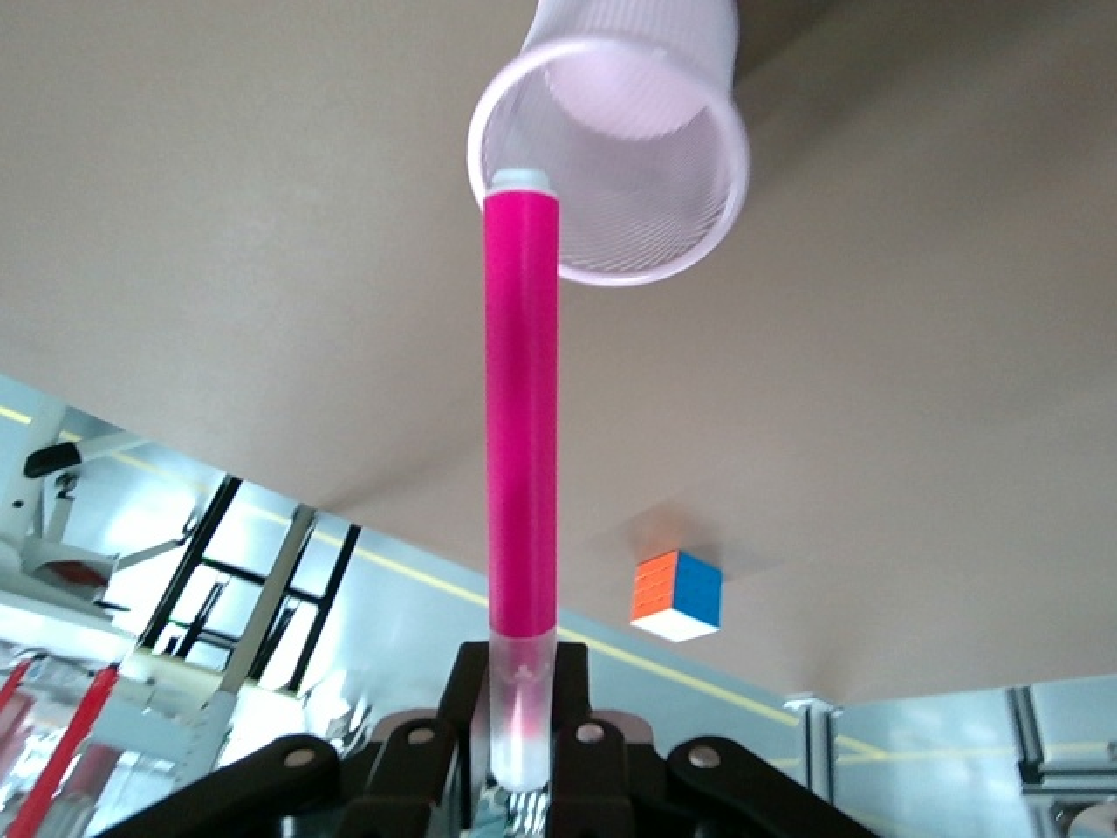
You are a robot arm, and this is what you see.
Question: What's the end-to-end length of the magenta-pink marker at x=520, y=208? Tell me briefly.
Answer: 127 millimetres end to end.

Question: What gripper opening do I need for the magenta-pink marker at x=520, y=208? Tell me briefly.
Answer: 14 millimetres, roughly.

